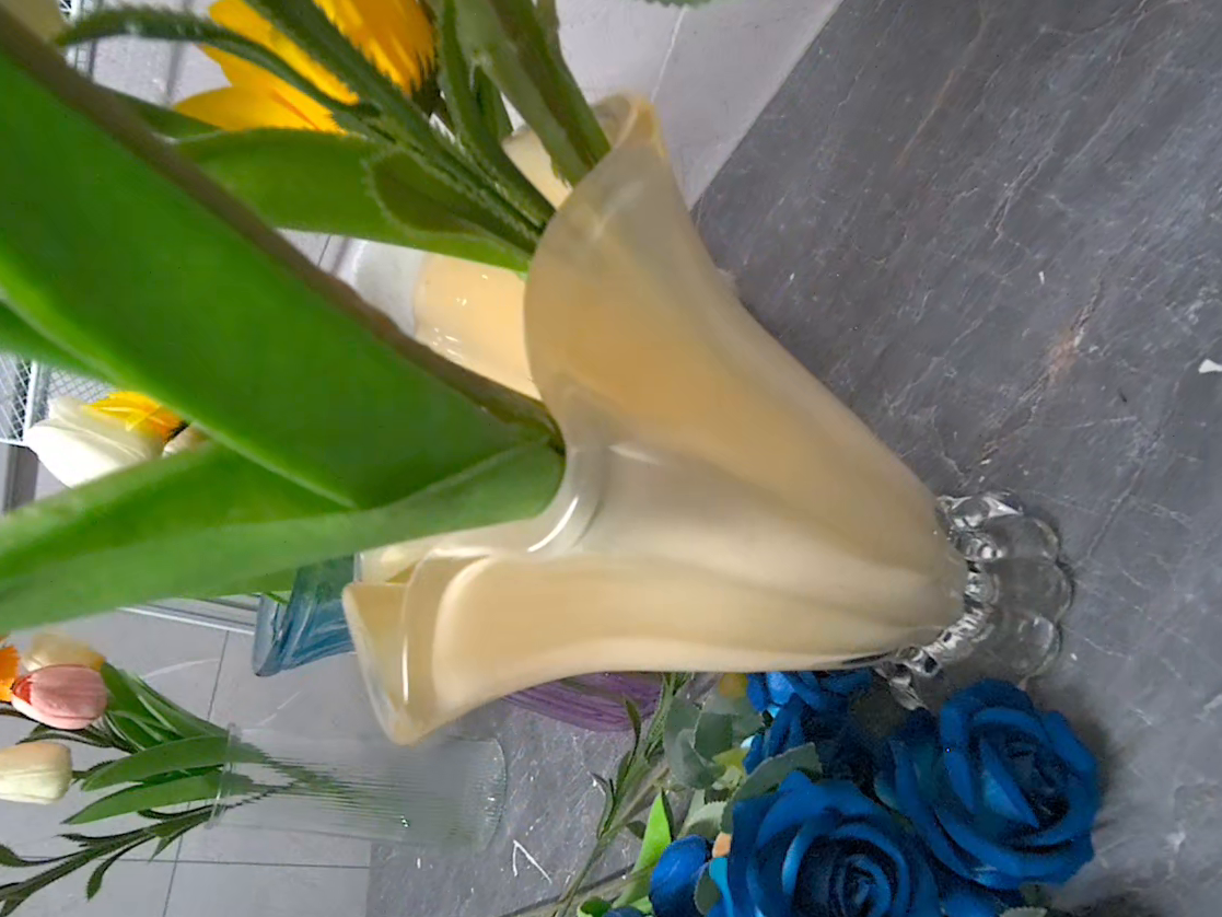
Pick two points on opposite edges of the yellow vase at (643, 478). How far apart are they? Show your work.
Physical span ≈ 12.6 cm
Edges: (368, 682), (799, 364)
Apparent span = √((799 - 368)² + (682 - 364)²) = 536 px
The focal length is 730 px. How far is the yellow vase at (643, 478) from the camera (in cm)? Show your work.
Distance from the camera = focal length × physical span / apparent span = 730 × 12.6 / 536 = 17.2 cm
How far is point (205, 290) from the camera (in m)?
0.077
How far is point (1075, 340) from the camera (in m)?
0.300
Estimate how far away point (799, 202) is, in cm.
47.4
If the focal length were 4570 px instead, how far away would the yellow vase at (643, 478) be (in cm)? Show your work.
Distance from the camera = focal length × physical span / apparent span = 4570 × 12.6 / 536 = 107.4 cm
